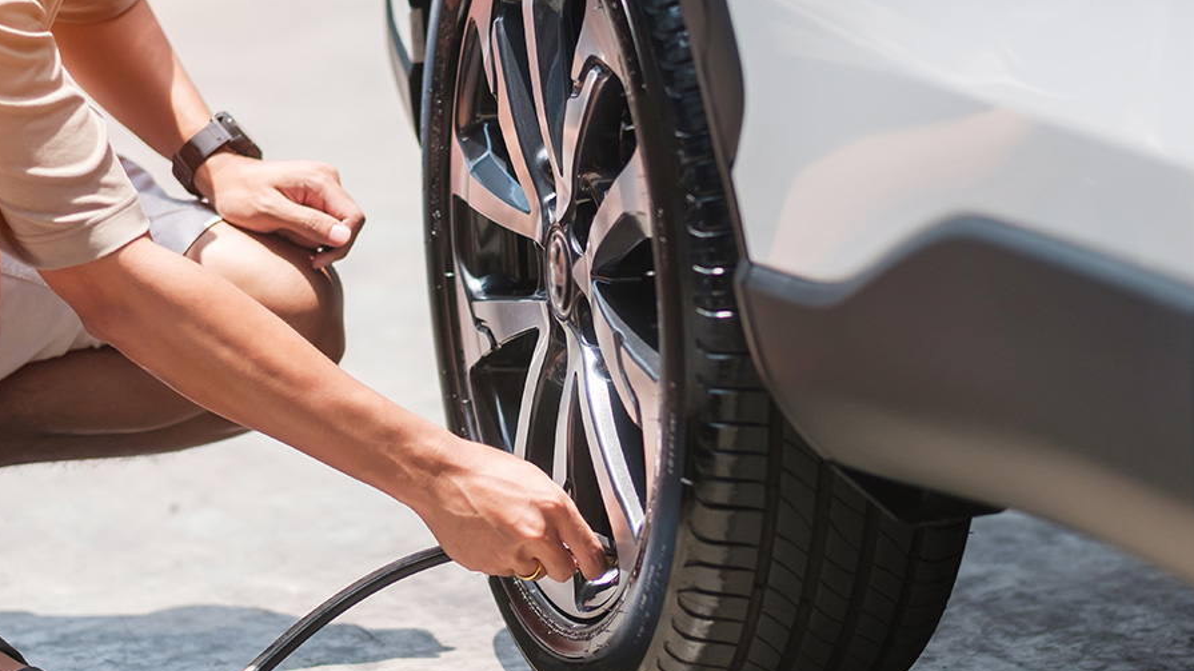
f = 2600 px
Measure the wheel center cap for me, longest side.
0.06m
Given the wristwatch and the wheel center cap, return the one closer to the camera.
the wheel center cap
